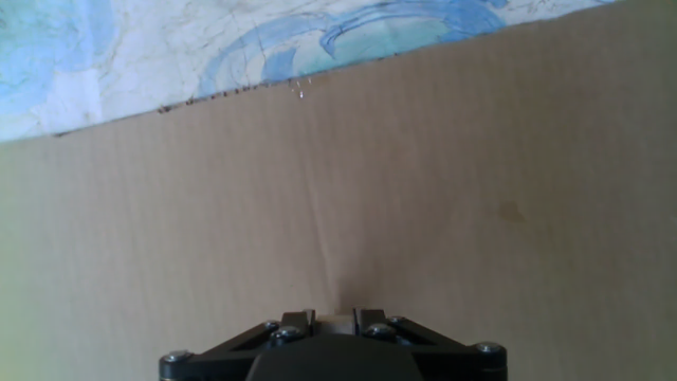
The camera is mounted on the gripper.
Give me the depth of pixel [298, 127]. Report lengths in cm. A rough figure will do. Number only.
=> 29
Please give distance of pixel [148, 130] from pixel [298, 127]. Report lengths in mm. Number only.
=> 93
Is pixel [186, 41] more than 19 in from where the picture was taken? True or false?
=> False.
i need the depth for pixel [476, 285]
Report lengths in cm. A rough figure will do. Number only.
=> 28
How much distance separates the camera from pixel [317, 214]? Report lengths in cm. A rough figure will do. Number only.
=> 29
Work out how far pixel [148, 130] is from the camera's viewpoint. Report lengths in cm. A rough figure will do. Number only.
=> 30
